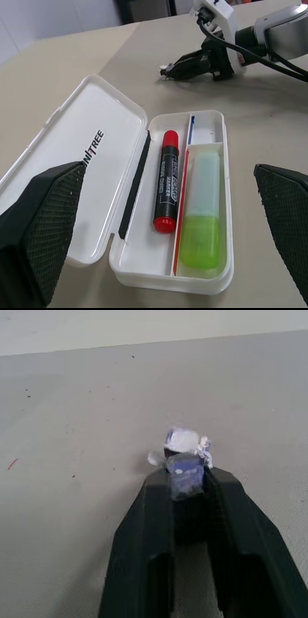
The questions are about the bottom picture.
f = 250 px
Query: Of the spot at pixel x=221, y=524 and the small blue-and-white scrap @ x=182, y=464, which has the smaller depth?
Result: spot at pixel x=221, y=524
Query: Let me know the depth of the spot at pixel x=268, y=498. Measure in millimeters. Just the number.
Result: 103
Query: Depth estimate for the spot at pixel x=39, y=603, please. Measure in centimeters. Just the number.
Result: 8.3
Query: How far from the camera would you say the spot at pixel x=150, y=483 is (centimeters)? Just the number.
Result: 7.8
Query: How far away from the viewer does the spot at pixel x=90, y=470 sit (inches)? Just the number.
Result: 5.0
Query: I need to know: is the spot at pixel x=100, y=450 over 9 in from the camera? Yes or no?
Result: No.
